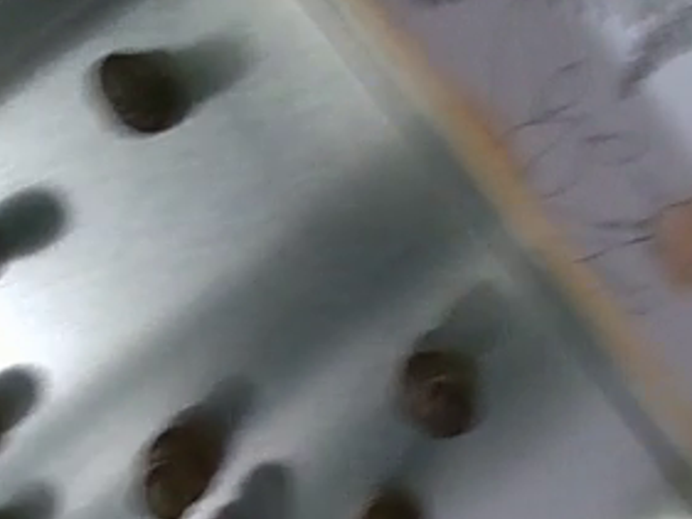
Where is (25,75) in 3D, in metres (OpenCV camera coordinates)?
(-0.061, -0.035, 0.203)

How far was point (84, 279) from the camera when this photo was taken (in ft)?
0.677

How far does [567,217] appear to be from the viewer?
0.212m

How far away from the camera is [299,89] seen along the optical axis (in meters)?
0.206

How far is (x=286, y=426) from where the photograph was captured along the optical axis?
0.210 meters

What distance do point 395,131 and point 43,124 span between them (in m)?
0.068

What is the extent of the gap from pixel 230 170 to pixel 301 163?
0.046ft

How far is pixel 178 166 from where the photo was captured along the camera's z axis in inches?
8.09

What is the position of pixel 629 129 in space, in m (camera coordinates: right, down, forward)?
(0.056, -0.026, 0.211)

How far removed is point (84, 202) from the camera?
0.205m

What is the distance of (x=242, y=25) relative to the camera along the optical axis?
0.204 m

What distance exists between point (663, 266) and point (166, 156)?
3.98 inches

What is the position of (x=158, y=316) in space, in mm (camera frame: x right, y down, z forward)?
(-37, 11, 207)

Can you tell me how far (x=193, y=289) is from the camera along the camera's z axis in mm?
207

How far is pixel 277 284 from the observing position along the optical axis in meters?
0.208

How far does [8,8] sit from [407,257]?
9.0 cm

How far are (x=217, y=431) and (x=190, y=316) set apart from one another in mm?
24
